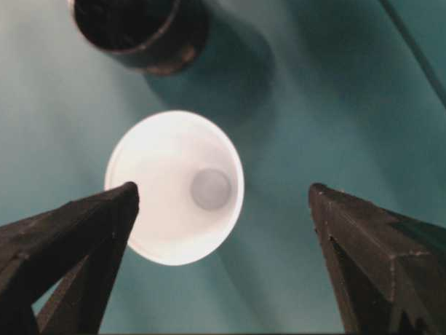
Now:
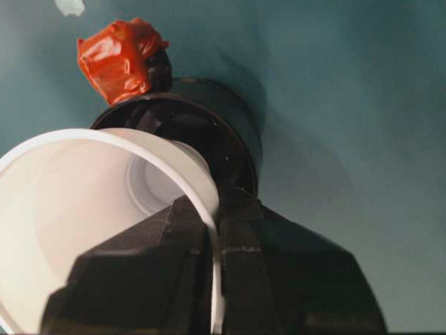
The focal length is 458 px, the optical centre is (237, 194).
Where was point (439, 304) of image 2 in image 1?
[357, 158]
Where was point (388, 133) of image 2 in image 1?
[298, 8]
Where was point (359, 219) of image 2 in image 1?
[280, 79]
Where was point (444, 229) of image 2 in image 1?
[351, 84]
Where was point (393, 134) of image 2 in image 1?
[302, 9]
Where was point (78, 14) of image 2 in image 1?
out of view
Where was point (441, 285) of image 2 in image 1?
[357, 138]
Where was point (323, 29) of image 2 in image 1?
out of view
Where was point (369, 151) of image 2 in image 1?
[285, 23]
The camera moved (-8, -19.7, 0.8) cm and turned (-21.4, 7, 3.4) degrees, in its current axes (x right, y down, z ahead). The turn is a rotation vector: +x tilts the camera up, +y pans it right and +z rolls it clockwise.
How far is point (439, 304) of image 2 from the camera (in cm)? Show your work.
In image 1: (357, 158)
Lens distortion: small
Corrected for the turn = (357, 158) rotated by (21.4, -7, -3.4) degrees = (300, -31)
Disparity in y = -31 - 304 = -335 px
Pixels from centre = -31 - 194 = -225 px
Depth = (focal length * move down - pixels from centre * move ahead) / disparity = (458 * (-19.7) - (-225) * 0.8) / (-335) = (-9022.6 - (-180)) / (-335) = -8842.6 / (-335) = 26.4 cm
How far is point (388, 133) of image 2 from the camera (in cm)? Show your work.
In image 1: (298, 8)
Lens distortion: small
Corrected for the turn = (298, 8) rotated by (21.4, -7, -3.4) degrees = (230, -240)
Disparity in y = -240 - 133 = -373 px
Pixels from centre = -240 - 194 = -434 px
Depth = (focal length * move down - pixels from centre * move ahead) / disparity = (458 * (-19.7) - (-434) * 0.8) / (-373) = (-9022.6 - (-347.2)) / (-373) = -8675.4 / (-373) = 23.3 cm
